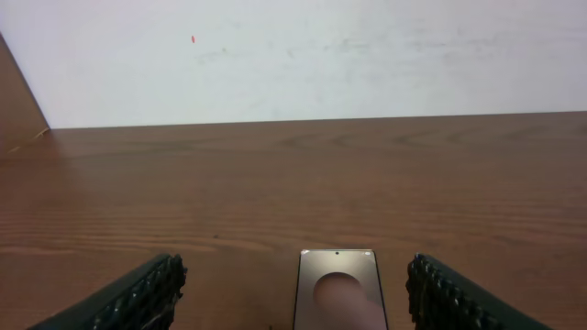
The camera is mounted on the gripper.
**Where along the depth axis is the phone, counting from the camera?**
As far as I can tell, the phone is 26.0 cm from the camera.

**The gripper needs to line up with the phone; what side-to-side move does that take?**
The lateral shift required before the jaws line up with the phone is 3.9 cm to the right.

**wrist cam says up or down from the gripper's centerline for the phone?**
To point right at the phone, the image-frame shift for the gripper is down.

